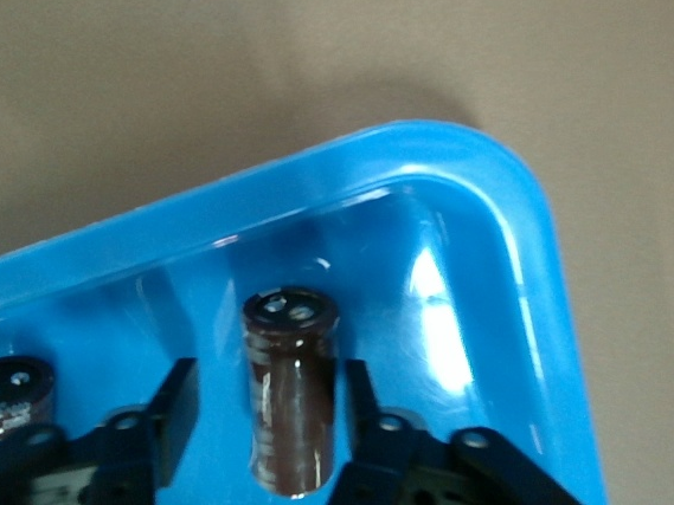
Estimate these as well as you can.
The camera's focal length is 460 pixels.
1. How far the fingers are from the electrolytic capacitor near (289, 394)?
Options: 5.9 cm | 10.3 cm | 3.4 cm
3.4 cm
